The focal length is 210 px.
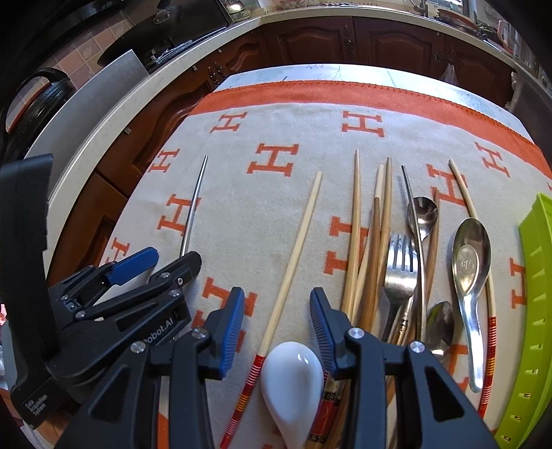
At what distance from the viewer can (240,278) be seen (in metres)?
0.155

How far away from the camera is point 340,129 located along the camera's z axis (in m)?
0.197

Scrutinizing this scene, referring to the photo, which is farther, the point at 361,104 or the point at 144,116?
the point at 144,116

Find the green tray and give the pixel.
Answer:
[532,311]

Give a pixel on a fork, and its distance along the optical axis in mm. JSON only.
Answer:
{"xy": [400, 273], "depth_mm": 112}

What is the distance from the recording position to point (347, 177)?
0.555 feet

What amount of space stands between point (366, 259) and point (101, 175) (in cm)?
39.4

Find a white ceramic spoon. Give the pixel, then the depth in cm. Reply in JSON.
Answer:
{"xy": [293, 383], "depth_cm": 10.4}

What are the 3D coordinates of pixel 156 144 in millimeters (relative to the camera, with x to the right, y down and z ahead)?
(-248, -190, 351)

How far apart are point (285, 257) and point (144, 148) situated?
367 millimetres

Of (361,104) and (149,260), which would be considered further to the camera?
(361,104)

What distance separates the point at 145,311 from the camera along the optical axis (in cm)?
9.1

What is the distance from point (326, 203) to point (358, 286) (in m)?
0.070

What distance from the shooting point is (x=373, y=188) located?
15.9cm

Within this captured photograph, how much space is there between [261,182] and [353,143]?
10.0 cm

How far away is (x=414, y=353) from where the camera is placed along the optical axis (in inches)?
2.37

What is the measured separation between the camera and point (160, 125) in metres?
0.343

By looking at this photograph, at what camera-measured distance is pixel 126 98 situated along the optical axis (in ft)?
0.811

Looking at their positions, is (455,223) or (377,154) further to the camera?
(377,154)

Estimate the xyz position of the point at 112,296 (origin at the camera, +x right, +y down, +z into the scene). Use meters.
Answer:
(-0.191, 0.069, 0.183)
